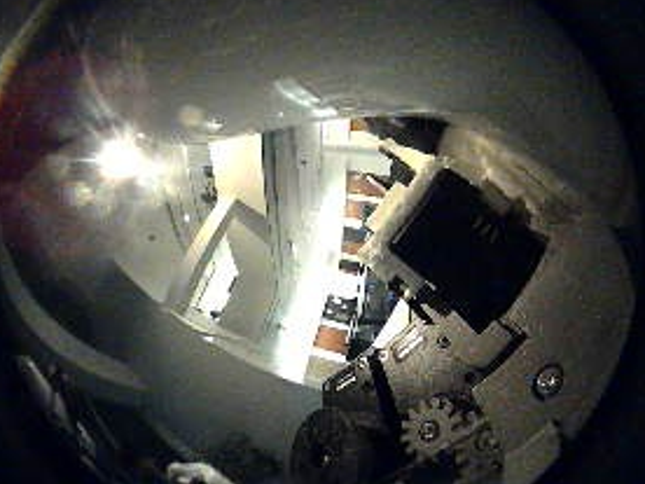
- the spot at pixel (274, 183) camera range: 3.8 metres
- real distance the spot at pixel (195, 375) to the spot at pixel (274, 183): 3.9 metres
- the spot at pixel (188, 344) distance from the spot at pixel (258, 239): 2.6 metres
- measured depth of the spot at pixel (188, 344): 2.0 metres
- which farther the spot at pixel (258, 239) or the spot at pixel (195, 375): the spot at pixel (258, 239)
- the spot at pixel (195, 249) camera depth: 3.1 metres
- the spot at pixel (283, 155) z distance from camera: 3.8 metres
